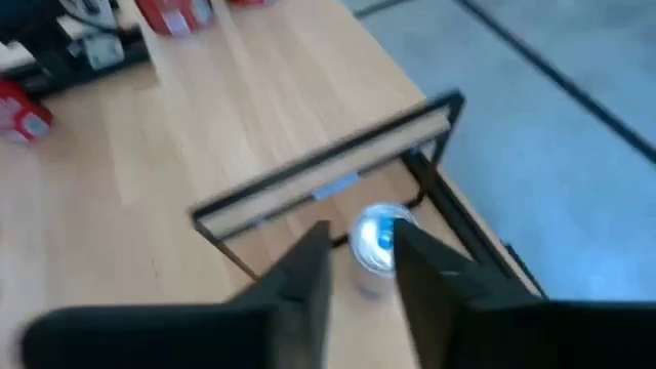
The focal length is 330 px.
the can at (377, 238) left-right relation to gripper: right
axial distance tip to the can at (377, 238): 4.4 in
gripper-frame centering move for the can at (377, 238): 1.0 in to the right; 2.5 in down
